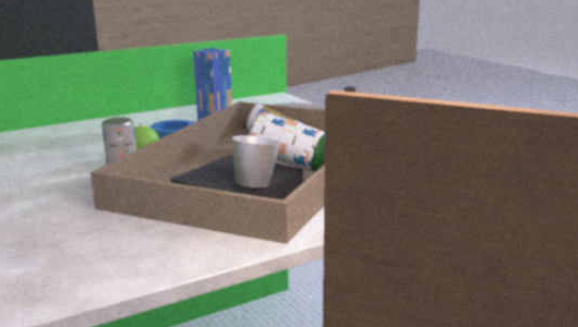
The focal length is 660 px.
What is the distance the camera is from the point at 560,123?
538 millimetres

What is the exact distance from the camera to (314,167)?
1.28m

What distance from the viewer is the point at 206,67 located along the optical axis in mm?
1750

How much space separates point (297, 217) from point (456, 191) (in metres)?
0.56

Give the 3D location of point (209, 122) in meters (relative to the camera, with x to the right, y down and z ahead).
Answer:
(-0.192, -0.099, 1.603)

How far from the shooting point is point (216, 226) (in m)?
1.16

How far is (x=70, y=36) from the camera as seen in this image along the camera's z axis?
232.6 centimetres

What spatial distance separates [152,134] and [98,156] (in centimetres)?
15.2

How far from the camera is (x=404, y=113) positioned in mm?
591

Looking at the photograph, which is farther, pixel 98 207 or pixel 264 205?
pixel 98 207

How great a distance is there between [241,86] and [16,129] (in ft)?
2.22

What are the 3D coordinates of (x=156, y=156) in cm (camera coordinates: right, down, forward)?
(-28.3, -1.5, 141.0)

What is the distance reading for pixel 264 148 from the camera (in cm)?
117.0

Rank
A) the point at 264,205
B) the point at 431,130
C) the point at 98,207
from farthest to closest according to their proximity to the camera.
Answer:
the point at 98,207, the point at 264,205, the point at 431,130

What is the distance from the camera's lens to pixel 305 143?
126.8 centimetres

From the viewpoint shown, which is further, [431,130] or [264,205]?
[264,205]

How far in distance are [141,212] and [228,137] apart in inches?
20.13
